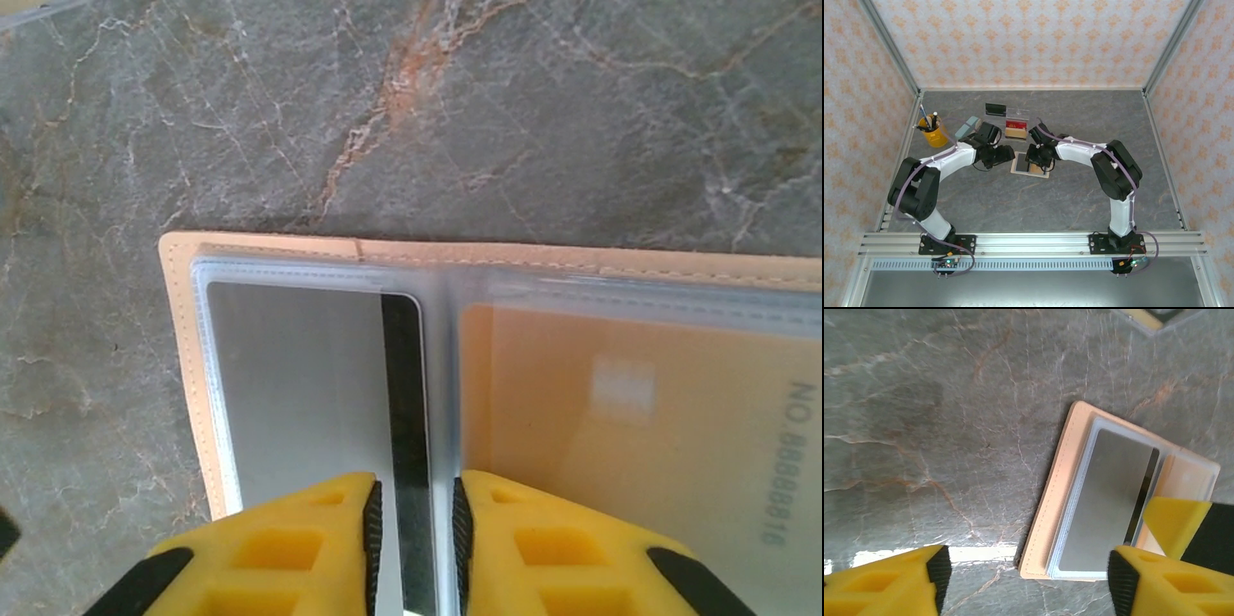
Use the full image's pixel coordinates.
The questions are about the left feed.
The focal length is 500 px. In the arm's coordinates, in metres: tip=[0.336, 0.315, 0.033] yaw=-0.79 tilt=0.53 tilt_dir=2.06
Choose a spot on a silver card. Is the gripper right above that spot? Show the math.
Silver card: at (296, 385)
Spot straight below the gripper: (436, 472)
Offset right in the picture ≈ -0.035 m
Offset up in the picture ≈ 0.010 m
Picture right, in the arm's axes = (cos(yaw), sin(yaw)) = (cos(-0.79), sin(-0.79)) = (0.704, -0.710)
Picture up, in the arm's axes = (-sin(yaw), cos(yaw)) = (0.710, 0.704)
Move = offset right × picture right + offset up × picture up = -0.035 × (0.704, -0.710) + 0.010 × (0.710, 0.704) = (-0.018, 0.032) m
New position = tip + move = (0.336, 0.315) + (-0.018, 0.032) = (0.318, 0.347) m
Distance to move = √((-0.018)² + 0.032²) = 0.037 m
Lined up (within 0.02 m)? 0.037 ≥ 0.02, so no
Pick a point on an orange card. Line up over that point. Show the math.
Orange card: at (617, 411)
Spot straight below the gripper: (436, 472)
Offset right in the picture ≈ 0.031 m
Offset up in the picture ≈ 0.023 m
Picture right, in the arm's axes = (cos(yaw), sin(yaw)) = (cos(-0.79), sin(-0.79)) = (0.704, -0.710)
Picture up, in the arm's axes = (-sin(yaw), cos(yaw)) = (0.710, 0.704)
Move = offset right × picture right + offset up × picture up = 0.031 × (0.704, -0.710) + 0.023 × (0.710, 0.704) = (0.038, -0.006) m
New position = tip + move = (0.336, 0.315) + (0.038, -0.006) = (0.374, 0.309) m
Distance to move = √(0.038² + (-0.006)²) = 0.038 m
Lined up already (within 0.02 m)? 0.038 ≥ 0.02, so no
